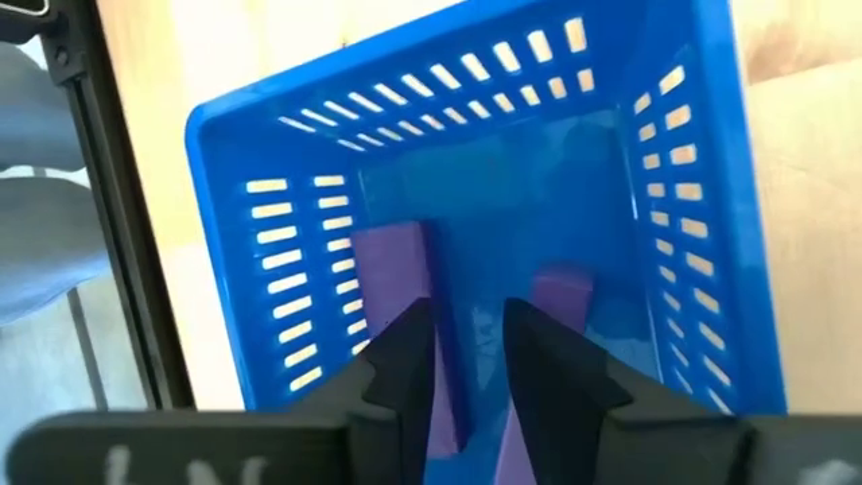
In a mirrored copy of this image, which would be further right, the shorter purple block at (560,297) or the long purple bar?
the long purple bar

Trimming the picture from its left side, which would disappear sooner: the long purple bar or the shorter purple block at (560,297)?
the long purple bar

